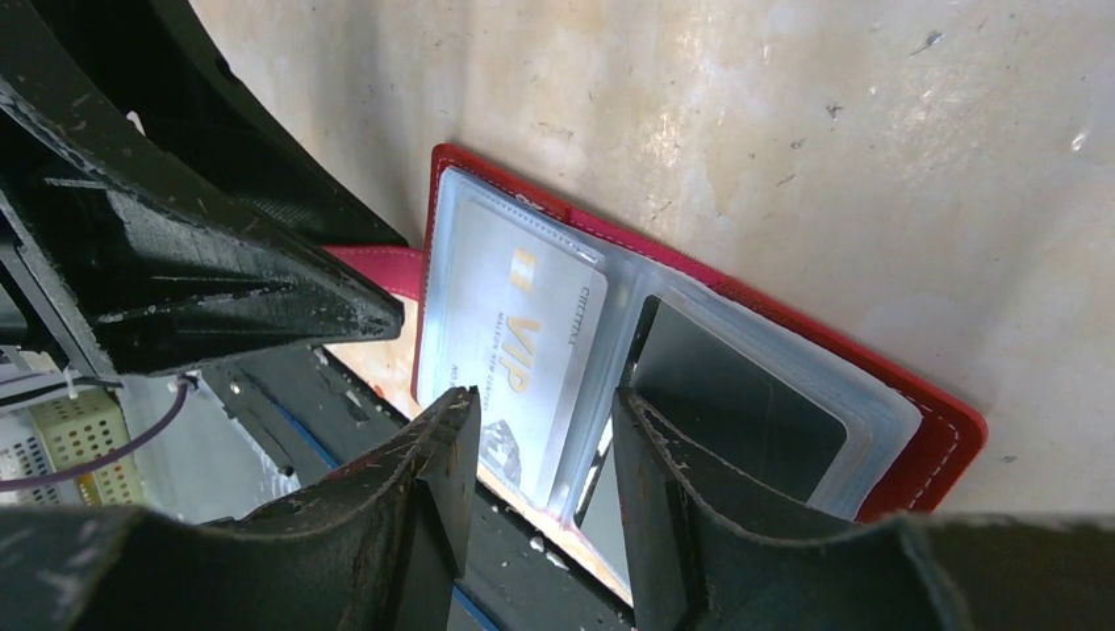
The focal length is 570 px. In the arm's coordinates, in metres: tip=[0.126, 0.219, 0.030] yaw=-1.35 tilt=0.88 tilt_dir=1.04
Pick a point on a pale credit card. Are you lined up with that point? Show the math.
Pale credit card: at (523, 288)
Going straight down, the gripper lands at: (581, 379)
Gap right in the image: about -0.020 m
Gap up in the image: about 0.023 m
Image right, in the arm's axes = (cos(yaw), sin(yaw)) = (cos(-1.35), sin(-1.35)) = (0.219, -0.976)
Image up, in the arm's axes = (-sin(yaw), cos(yaw)) = (0.976, 0.219)
Move = gap right * image right + gap up * image up = -0.020 * (0.219, -0.976) + 0.023 * (0.976, 0.219) = (0.018, 0.025) m
New position = tip + move = (0.126, 0.219) + (0.018, 0.025) = (0.144, 0.244) m
Distance to move = sqrt(0.018^2 + 0.025^2) = 0.031 m
Lined up (within 0.02 m)? 0.031 >= 0.02, so no
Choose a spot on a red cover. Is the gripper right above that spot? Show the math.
Red cover: at (946, 443)
Going straight down, the gripper lands at: (581, 379)
Gap right in the image: about 0.085 m
Gap up in the image: about 0.010 m (measured in the arm's xy plane; from this camera angle, the point appears below the landing spot)
Image right, in the arm's axes = (cos(yaw), sin(yaw)) = (cos(-1.35), sin(-1.35)) = (0.219, -0.976)
Image up, in the arm's axes = (-sin(yaw), cos(yaw)) = (0.976, 0.219)
Move = gap right * image right + gap up * image up = 0.085 * (0.219, -0.976) + 0.010 * (0.976, 0.219) = (0.028, -0.081) m
New position = tip + move = (0.126, 0.219) + (0.028, -0.081) = (0.154, 0.138) m
Distance to move = sqrt(0.028^2 + (-0.081)^2) = 0.086 m
Lined up (within 0.02 m)? 0.086 >= 0.02, so no
